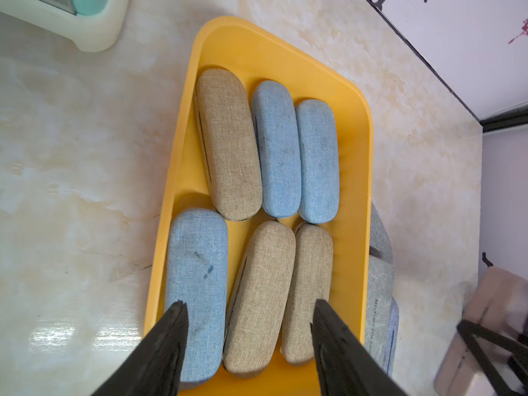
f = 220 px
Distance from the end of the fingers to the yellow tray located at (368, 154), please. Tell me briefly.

My estimate: 26.5 cm.

